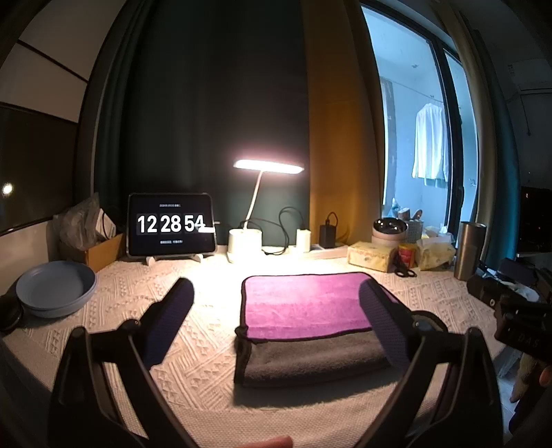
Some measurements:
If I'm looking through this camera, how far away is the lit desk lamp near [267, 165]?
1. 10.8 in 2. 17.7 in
2
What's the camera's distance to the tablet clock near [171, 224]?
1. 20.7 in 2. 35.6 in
1
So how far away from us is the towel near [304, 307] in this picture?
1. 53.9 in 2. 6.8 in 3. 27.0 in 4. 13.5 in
4
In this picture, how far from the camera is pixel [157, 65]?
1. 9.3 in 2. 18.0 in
2
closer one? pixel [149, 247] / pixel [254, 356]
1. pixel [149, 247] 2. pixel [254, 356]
2
